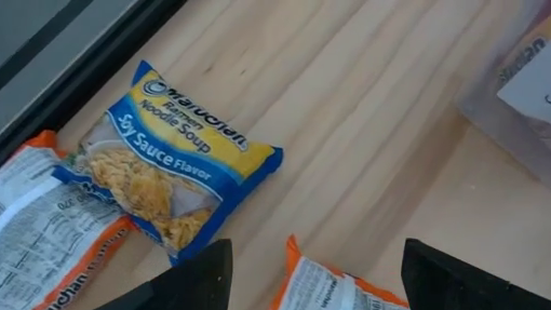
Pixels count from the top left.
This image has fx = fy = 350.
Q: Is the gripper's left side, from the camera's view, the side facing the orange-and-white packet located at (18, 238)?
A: yes
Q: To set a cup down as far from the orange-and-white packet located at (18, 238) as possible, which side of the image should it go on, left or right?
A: right
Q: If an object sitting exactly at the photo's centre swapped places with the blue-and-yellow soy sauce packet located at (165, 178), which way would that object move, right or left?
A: left
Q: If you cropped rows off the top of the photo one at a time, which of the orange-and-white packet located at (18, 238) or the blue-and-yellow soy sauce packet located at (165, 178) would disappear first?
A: the blue-and-yellow soy sauce packet
